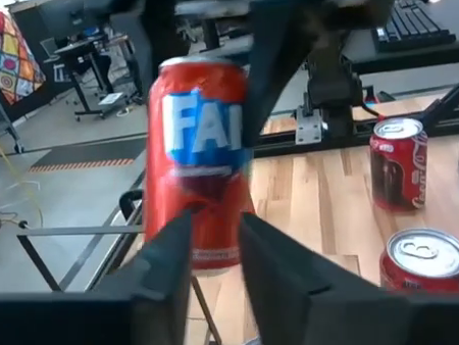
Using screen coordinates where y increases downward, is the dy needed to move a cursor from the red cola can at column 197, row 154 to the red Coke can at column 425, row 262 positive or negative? positive
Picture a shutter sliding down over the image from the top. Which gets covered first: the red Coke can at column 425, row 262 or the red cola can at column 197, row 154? the red cola can
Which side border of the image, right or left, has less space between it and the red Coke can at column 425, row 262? right
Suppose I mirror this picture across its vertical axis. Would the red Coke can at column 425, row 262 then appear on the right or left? left
